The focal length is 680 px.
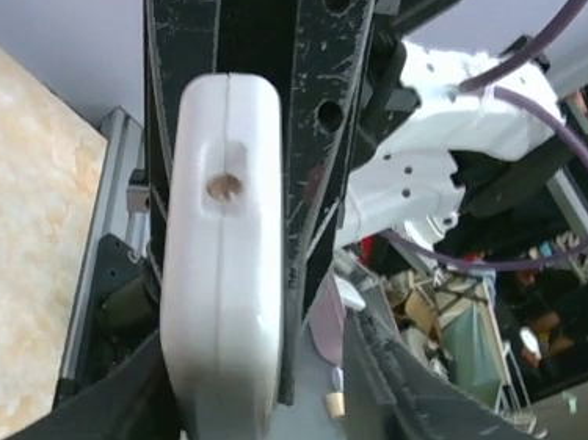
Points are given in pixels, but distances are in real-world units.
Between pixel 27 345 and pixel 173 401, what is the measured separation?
18.05 inches

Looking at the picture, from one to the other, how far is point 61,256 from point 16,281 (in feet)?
0.218

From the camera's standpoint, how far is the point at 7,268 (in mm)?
546

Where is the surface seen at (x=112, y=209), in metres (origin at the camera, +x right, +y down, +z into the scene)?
(-0.191, -0.011, 0.704)

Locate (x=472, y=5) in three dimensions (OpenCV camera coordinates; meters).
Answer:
(0.199, -0.239, 0.769)

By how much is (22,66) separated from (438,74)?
0.478m

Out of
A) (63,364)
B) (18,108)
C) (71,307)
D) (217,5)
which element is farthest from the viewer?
(18,108)

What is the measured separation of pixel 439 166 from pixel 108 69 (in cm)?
42.5

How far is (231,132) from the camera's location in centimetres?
10.6

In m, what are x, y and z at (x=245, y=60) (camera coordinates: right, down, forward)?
(-0.015, -0.047, 0.201)

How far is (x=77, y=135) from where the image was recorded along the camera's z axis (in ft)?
2.390

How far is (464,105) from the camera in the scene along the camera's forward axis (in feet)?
1.392

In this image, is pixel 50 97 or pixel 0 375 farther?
pixel 50 97

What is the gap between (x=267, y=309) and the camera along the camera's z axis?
3.83 inches

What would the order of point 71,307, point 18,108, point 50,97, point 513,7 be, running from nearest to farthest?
1. point 71,307
2. point 18,108
3. point 50,97
4. point 513,7

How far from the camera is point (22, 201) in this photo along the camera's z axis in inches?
23.69

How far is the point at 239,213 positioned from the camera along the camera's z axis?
3.96 inches

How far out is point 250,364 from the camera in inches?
3.78

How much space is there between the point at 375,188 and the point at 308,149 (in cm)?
35.6

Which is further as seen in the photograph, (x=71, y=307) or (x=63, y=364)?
(x=71, y=307)

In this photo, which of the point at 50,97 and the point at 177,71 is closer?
the point at 177,71

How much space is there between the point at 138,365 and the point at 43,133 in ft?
2.015

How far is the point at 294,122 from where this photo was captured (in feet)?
0.636
